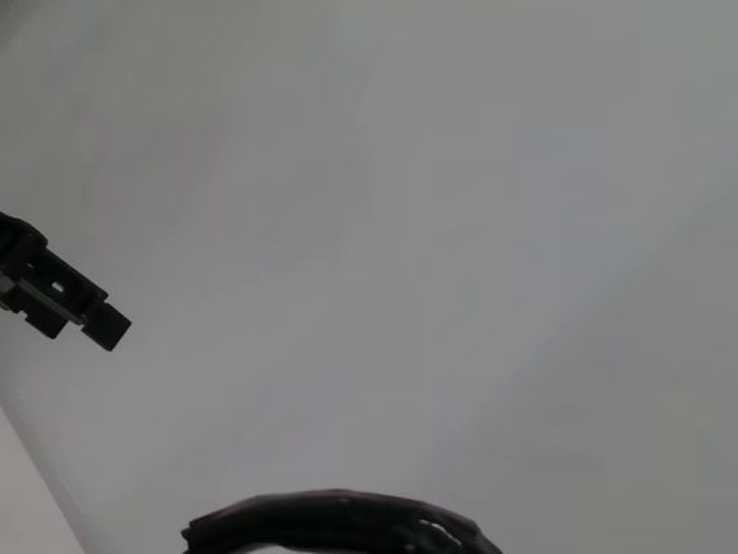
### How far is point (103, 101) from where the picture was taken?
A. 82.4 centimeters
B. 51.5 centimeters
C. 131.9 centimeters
A

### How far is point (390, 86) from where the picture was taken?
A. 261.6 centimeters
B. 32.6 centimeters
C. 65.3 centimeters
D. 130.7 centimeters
C

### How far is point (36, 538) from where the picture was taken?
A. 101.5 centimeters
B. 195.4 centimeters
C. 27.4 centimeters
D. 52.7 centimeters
D

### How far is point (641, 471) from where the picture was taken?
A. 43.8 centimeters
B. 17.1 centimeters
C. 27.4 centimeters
A

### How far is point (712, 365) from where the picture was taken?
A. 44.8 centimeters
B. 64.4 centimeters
A

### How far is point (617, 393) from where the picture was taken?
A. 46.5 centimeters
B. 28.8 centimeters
A

